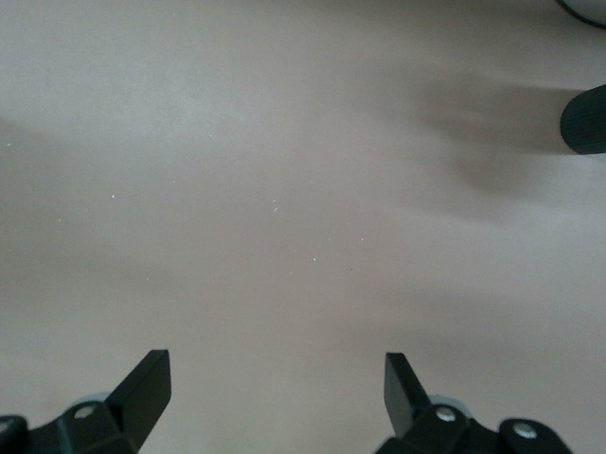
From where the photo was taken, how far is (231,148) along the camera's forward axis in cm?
57.7

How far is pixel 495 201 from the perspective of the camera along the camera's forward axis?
22.46 inches

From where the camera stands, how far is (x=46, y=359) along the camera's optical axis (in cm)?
63.4

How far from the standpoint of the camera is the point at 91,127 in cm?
58.1

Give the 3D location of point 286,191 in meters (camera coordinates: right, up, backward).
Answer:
(-0.030, 0.059, -0.582)

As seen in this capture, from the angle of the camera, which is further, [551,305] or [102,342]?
[102,342]

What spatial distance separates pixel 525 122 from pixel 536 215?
0.145 metres

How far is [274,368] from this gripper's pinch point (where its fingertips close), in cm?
49.1

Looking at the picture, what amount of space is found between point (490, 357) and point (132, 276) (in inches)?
24.02

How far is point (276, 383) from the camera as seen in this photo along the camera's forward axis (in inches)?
24.53

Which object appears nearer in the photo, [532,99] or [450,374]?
[532,99]

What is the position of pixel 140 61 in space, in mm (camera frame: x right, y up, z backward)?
(-256, 260, -565)

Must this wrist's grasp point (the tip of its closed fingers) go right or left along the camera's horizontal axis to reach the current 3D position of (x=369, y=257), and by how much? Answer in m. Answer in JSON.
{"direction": "right", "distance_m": 0.114}

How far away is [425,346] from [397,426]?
51.8cm

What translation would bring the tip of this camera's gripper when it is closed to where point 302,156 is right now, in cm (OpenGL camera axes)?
(0.6, 17.2, -41.0)

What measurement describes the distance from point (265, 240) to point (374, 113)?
0.857 feet

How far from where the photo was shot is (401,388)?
12.0cm

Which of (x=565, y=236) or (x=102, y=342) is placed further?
(x=102, y=342)

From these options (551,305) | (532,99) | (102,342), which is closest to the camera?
(532,99)

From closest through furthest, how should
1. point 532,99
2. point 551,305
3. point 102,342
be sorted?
1. point 532,99
2. point 551,305
3. point 102,342

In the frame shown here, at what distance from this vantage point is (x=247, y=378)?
0.624m

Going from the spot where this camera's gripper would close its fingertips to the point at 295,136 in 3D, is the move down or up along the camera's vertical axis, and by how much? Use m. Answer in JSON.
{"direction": "up", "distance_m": 0.203}

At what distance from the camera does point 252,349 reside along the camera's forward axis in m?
0.617

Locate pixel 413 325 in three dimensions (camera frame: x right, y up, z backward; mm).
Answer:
(177, -160, -601)

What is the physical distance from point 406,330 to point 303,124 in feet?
1.223

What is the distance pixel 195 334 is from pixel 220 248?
156mm

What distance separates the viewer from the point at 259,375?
24.51 inches
